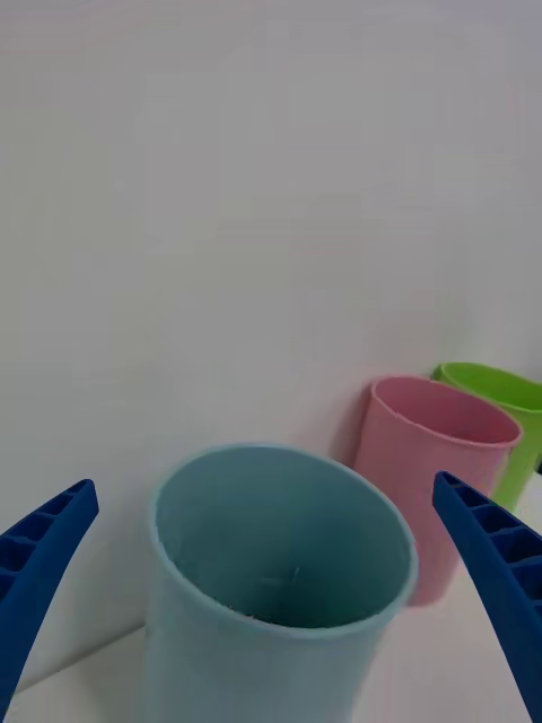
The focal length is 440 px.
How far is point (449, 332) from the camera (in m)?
0.631
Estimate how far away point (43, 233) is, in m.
0.258
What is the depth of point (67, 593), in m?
0.357
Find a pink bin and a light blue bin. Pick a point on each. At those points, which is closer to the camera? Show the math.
Pink bin: pixel (434, 452), depth ≈ 43.6 cm
Light blue bin: pixel (272, 633), depth ≈ 20.4 cm
Depths: 20.4 < 43.6
Closer to the camera: light blue bin
